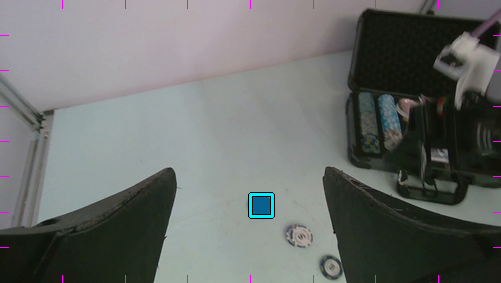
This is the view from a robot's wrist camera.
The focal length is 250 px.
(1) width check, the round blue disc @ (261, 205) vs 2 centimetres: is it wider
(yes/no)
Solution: Yes
